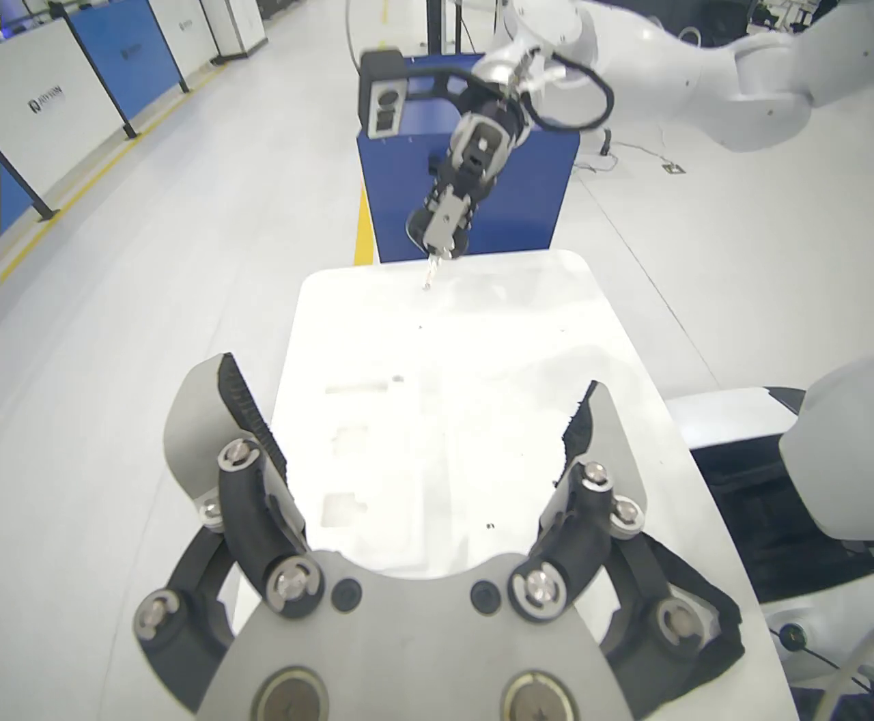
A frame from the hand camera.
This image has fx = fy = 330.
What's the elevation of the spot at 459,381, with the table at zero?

It's 0 inches up.

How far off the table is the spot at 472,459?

Its height is 0 inches.

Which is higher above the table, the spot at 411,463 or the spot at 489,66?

It's the spot at 489,66.

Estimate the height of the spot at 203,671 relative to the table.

It's 14 inches up.

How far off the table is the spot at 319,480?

Its height is 1 inch.

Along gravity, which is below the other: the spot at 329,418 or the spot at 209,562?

It's the spot at 329,418.

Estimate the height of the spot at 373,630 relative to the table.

Its height is 15 inches.

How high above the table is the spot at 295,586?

Its height is 15 inches.

